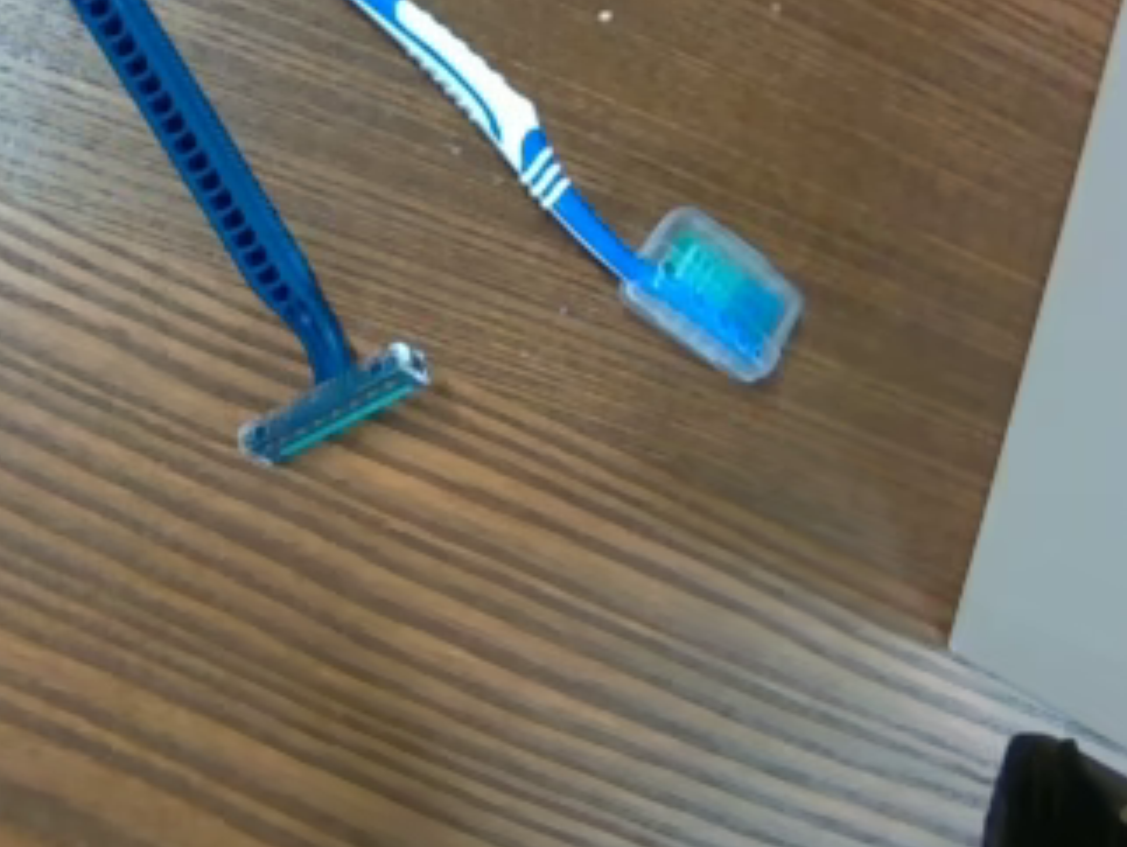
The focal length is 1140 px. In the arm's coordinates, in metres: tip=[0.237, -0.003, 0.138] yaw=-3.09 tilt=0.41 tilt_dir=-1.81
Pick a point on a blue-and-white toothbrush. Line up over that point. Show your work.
Blue-and-white toothbrush: pixel (701, 281)
Going straight down, the gripper lands at: (361, 498)
Offset right in the image: about 0.072 m
Offset up in the image: about 0.047 m
Image right, in the arm's axes = (cos(yaw), sin(yaw)) = (cos(-3.09), sin(-3.09)) = (-0.999, -0.052)
Image up, in the arm's axes = (-sin(yaw), cos(yaw)) = (0.052, -0.999)
Move = offset right * image right + offset up * image up = 0.072 * (-0.999, -0.052) + 0.047 * (0.052, -0.999) = (-0.069, -0.051) m
Target = tip + move = (0.237, -0.003) + (-0.069, -0.051) = (0.168, -0.054) m
Distance to move = sqrt((-0.069)^2 + (-0.051)^2) = 0.086 m
Lined up before moving (within 0.02 m)? 0.086 >= 0.02, so no
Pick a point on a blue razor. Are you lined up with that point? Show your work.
Blue razor: pixel (358, 386)
Going straight down, the gripper lands at: (361, 498)
Offset right in the image: about -0.001 m
Offset up in the image: about 0.025 m
Image right, in the arm's axes = (cos(yaw), sin(yaw)) = (cos(-3.09), sin(-3.09)) = (-0.999, -0.052)
Image up, in the arm's axes = (-sin(yaw), cos(yaw)) = (0.052, -0.999)
Move = offset right * image right + offset up * image up = -0.001 * (-0.999, -0.052) + 0.025 * (0.052, -0.999) = (0.002, -0.025) m
Target = tip + move = (0.237, -0.003) + (0.002, -0.025) = (0.239, -0.028) m
Distance to move = sqrt(0.002^2 + (-0.025)^2) = 0.025 m
Lined up (within 0.02 m)? 0.025 >= 0.02, so no
